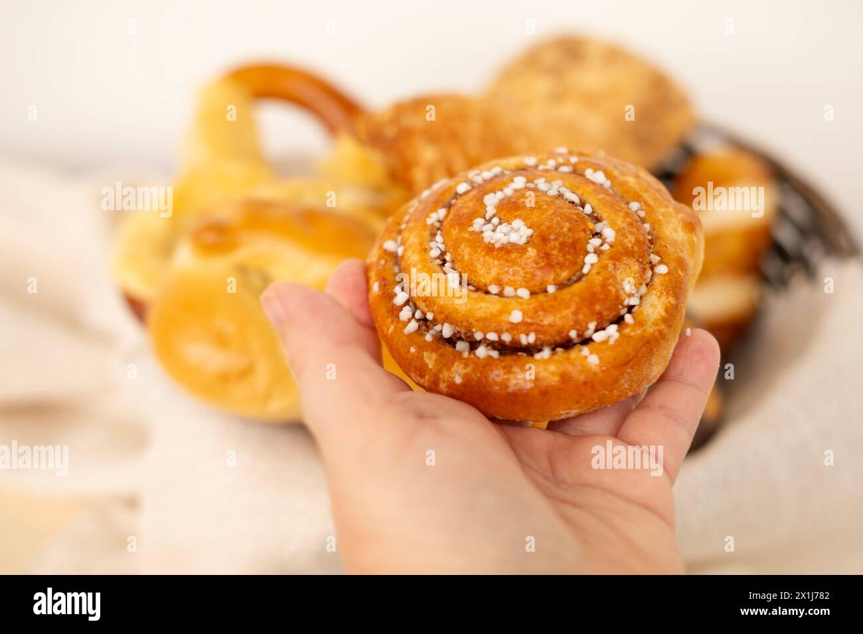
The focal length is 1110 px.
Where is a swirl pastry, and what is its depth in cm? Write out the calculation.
Position in the image: (537, 284)
Opposite edges: (371, 308), (700, 258)
Span in pixels = sqrt((700 - 371)^2 + (308 - 258)^2) = 333 px
Real span: about 10.0 cm
Depth = focal length * real span / span in pixels = 1110 * 10.0 / 333 = 33.3 cm
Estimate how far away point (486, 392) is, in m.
0.331
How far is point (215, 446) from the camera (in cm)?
47.4
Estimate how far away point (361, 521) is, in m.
0.321
